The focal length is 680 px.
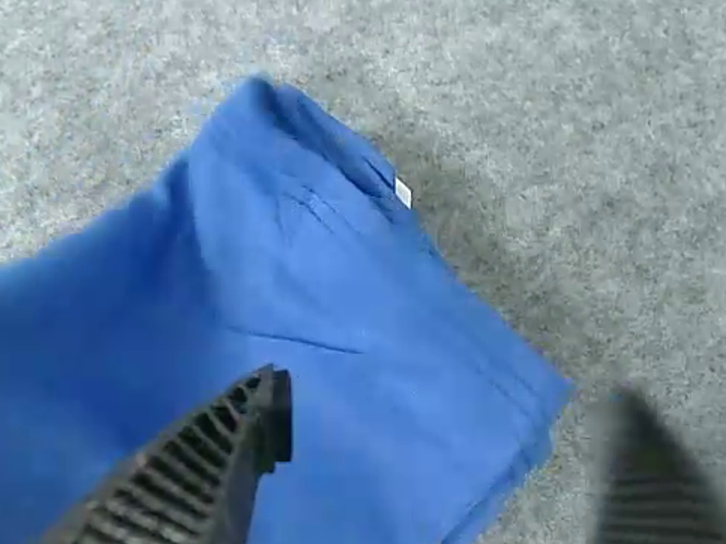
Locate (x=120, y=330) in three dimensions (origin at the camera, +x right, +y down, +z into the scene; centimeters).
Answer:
(-8.4, 2.0, 23.4)

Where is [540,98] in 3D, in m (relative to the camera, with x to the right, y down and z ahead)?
(0.067, -0.066, 0.265)

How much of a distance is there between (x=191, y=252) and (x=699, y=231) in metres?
0.18

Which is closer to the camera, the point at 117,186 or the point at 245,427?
the point at 245,427

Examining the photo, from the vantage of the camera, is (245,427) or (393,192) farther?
(393,192)

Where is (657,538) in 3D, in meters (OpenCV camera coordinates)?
(0.038, 0.034, 0.088)

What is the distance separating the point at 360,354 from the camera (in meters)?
0.22

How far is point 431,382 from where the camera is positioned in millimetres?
215

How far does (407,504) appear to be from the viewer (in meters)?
0.21

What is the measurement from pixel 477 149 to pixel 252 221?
0.09 meters

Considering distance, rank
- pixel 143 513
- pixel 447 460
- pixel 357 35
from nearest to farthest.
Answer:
pixel 143 513
pixel 447 460
pixel 357 35

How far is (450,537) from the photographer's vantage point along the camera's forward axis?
217mm

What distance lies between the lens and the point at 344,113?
0.911 feet

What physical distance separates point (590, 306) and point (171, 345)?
0.15m

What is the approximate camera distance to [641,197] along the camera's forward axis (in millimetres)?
248

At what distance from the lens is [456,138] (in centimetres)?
26.7

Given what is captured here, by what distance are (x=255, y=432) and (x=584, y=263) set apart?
164mm

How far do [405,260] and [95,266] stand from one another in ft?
0.34

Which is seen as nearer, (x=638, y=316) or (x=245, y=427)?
(x=245, y=427)

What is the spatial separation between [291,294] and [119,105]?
0.430ft

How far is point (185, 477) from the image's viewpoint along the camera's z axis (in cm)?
9.9

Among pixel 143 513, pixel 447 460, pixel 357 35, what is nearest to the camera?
pixel 143 513

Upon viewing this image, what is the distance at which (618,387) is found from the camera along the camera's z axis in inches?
9.12
